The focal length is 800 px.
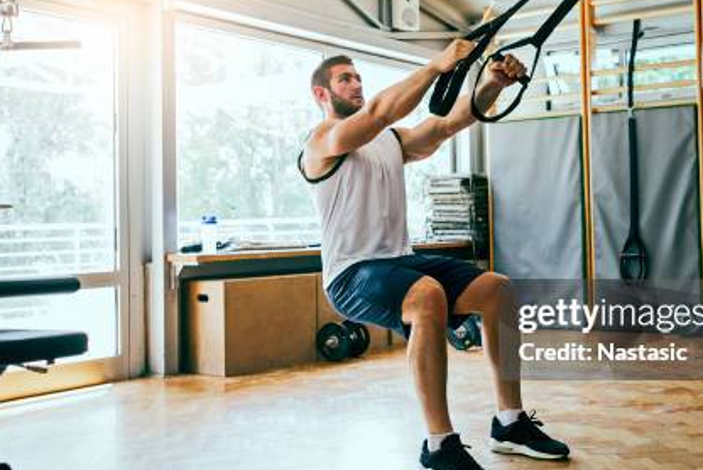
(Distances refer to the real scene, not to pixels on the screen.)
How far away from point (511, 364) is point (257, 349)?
2354mm

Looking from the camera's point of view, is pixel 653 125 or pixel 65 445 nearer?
pixel 65 445

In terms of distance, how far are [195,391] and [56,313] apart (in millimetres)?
925

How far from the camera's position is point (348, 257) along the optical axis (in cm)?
277

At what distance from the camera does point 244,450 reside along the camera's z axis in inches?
121

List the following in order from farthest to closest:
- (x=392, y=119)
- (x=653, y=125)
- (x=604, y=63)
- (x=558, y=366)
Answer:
(x=604, y=63), (x=653, y=125), (x=558, y=366), (x=392, y=119)

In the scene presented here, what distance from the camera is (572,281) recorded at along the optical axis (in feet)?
19.7

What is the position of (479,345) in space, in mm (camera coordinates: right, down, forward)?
(888, 768, 5513)

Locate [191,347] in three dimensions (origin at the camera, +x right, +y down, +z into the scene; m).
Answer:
(-0.95, 0.67, 4.87)

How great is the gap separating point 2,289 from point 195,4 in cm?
342

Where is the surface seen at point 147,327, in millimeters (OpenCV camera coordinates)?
(-1214, 550, 4887)

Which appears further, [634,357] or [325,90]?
[634,357]

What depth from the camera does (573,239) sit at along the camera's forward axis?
5.97 m

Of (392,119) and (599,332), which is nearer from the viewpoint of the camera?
(392,119)

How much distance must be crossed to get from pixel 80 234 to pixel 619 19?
3.94 m

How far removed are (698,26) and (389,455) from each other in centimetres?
413

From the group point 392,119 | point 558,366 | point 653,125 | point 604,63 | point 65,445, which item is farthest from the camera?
point 604,63

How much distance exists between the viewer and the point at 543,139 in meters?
6.11

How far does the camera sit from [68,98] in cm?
456

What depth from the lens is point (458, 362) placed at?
4.97 meters

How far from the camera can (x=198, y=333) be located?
15.9 feet

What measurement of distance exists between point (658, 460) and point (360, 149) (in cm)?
150

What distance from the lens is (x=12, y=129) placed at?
14.1ft
